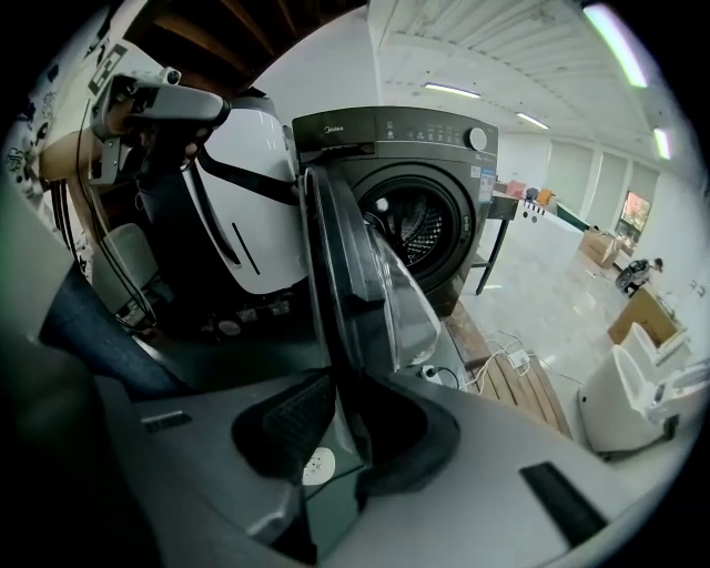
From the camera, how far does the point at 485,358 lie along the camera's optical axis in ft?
2.071

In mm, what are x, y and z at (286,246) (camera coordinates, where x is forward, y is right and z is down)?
(676, -280, -175)

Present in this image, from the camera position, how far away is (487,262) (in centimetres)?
108.0

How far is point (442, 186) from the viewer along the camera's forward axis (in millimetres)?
397

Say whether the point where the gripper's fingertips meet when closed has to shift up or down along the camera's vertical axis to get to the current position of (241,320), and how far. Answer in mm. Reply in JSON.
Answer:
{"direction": "down", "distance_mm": 124}

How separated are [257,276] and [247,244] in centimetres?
14.7

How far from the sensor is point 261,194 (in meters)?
0.516

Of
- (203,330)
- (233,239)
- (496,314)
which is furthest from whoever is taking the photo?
(496,314)

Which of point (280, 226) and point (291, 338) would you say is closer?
point (280, 226)

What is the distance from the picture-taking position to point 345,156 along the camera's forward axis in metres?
0.355

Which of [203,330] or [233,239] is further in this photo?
[203,330]

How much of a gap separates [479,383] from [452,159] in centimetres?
90.2

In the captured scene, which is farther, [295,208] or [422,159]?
[295,208]

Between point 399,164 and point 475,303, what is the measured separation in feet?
4.420

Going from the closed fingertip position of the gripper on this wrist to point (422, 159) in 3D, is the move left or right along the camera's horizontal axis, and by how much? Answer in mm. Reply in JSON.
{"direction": "right", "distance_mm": 186}

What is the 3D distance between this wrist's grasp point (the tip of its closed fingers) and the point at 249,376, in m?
0.828

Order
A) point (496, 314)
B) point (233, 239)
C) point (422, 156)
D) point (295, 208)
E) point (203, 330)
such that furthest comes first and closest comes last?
point (496, 314) → point (203, 330) → point (295, 208) → point (233, 239) → point (422, 156)

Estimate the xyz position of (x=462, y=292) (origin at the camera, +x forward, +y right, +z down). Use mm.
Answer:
(1336, 980, 41)

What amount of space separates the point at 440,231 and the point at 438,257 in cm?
9.8

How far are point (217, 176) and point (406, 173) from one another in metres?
0.606

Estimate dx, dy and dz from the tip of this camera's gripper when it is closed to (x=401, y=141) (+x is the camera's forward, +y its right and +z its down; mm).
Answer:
(216, 126, -412)

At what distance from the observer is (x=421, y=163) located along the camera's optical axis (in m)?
0.356

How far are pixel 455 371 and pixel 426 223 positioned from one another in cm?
61.3

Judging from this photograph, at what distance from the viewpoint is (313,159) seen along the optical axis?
36.1 centimetres

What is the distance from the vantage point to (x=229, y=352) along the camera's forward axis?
748mm

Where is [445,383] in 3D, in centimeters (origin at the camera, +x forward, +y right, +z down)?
(55.5, 36.6, 37.6)

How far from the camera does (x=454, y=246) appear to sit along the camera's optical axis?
52.7 cm
